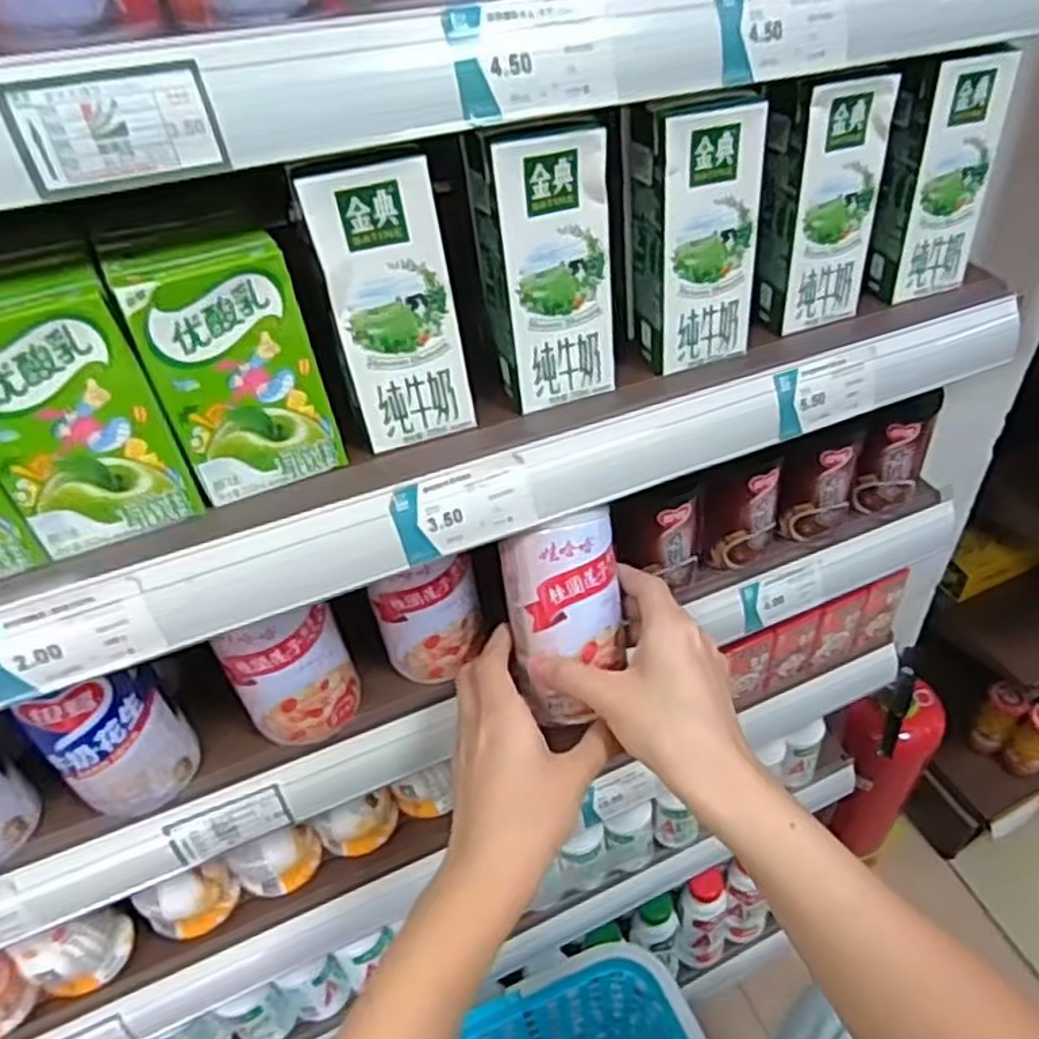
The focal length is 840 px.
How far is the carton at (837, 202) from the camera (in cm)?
46.8
